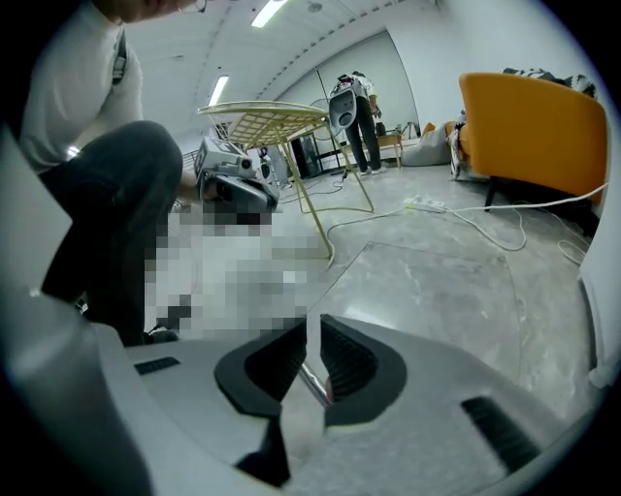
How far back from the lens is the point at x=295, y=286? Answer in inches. The depth of the point at x=295, y=286 is 15.3 inches.
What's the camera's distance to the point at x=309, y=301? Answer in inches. The distance from the camera to the point at x=309, y=301 is 13.0 inches.
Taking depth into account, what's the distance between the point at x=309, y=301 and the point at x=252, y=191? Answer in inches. Going straight from the point at x=309, y=301 to the point at x=252, y=191 covers 10.4 inches.
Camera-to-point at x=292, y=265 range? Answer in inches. Looking through the camera, the point at x=292, y=265 is about 18.7 inches away.
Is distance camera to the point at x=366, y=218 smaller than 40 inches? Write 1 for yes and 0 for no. 1
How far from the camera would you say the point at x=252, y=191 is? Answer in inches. The distance between the lens and the point at x=252, y=191 is 7.1 inches.
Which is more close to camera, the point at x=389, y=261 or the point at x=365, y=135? In the depth comparison of the point at x=389, y=261 and the point at x=365, y=135, the closer one is the point at x=389, y=261.
